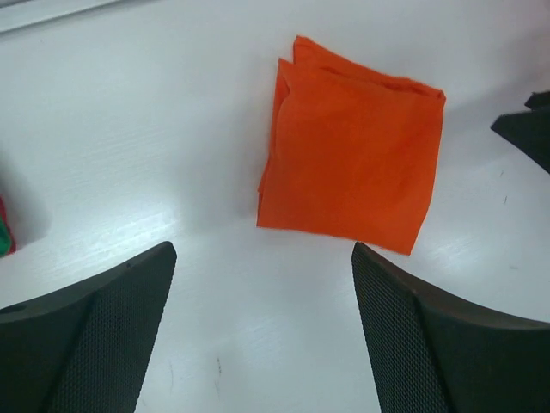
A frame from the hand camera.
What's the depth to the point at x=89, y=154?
0.349 m
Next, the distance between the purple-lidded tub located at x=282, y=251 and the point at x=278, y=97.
can't see any purple-lidded tub
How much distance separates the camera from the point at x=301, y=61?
0.359 m
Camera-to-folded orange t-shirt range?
0.351 m
